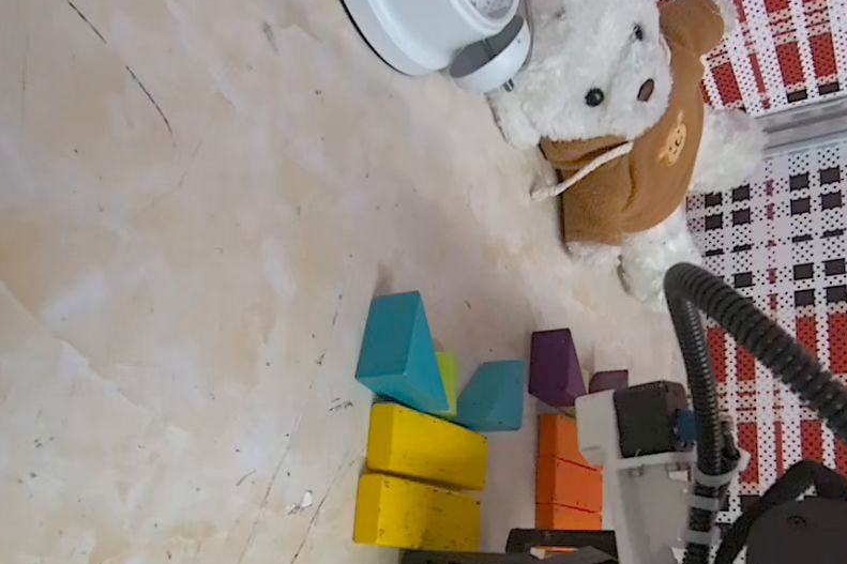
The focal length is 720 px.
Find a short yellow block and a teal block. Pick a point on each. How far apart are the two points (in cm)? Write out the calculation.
Short yellow block: pixel (427, 451), depth ≈ 36.5 cm
Teal block: pixel (398, 356), depth ≈ 33.5 cm
Gap across the image ≈ 4.5 cm
Depth gap = 36.5 − 33.5 = 3.0 cm
Straight-line distance = √(gap across the image² + depth gap²) = √(4.5² + 3.0²) = 5.4 cm
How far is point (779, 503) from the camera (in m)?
0.28
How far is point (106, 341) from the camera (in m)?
0.24
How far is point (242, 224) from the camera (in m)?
0.29
